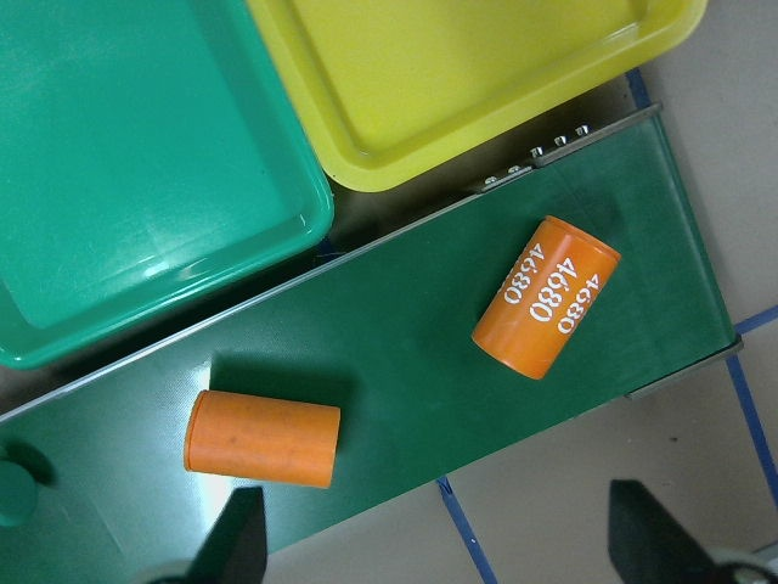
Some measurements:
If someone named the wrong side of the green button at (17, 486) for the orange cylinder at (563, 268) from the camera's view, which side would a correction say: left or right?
right

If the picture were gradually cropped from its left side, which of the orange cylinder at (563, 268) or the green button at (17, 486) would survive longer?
the orange cylinder

